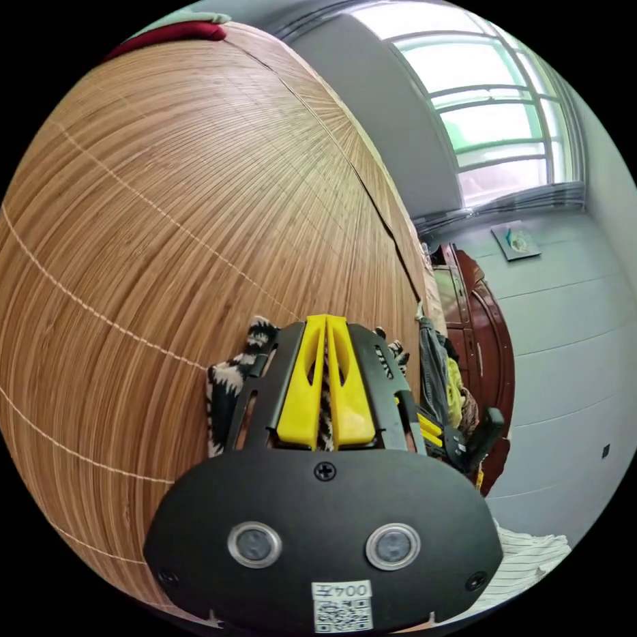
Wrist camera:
[request] Distance of the spot at (x=489, y=386) from the lens in millimeters? Leave out the unit.
[reply] 1105
[request] distance from camera to the spot at (x=397, y=185) in millimeters? Leave out the unit.
[reply] 1806
[request] Please give distance of the spot at (x=489, y=386) from the spot at (x=258, y=163). Measure in millimeters. Leave out the unit.
[reply] 1852
